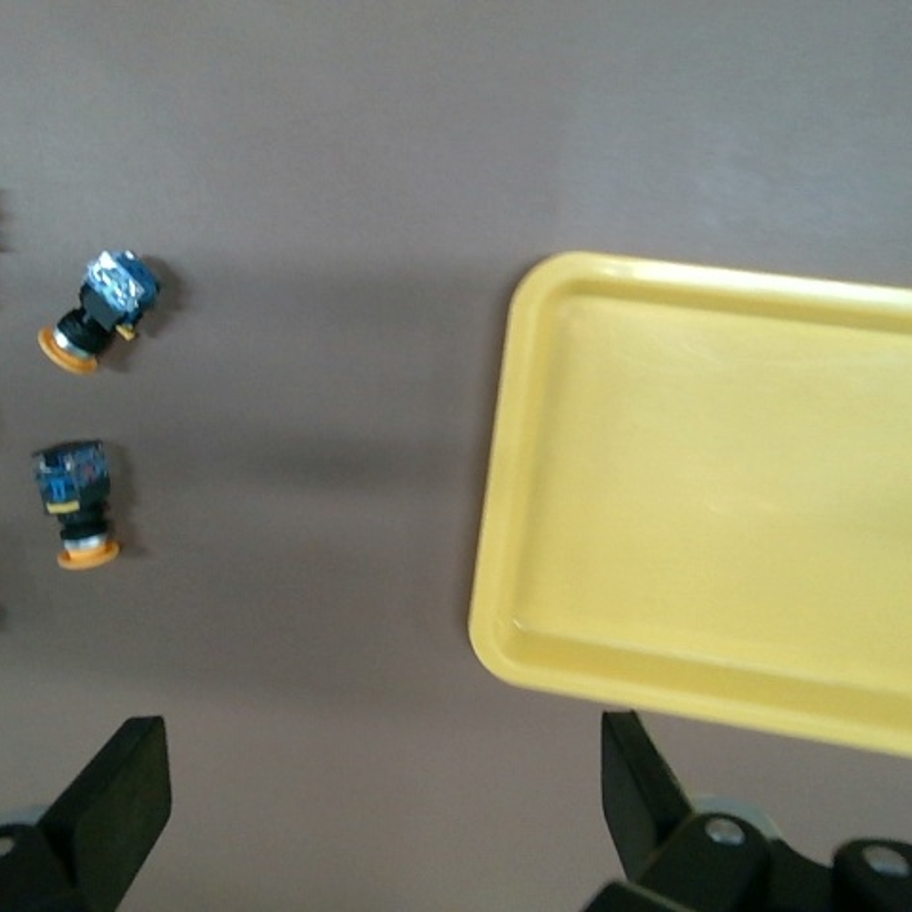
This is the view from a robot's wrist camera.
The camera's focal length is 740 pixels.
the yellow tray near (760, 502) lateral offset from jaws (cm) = right: 20.6
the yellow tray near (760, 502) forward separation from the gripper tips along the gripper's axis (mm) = 269
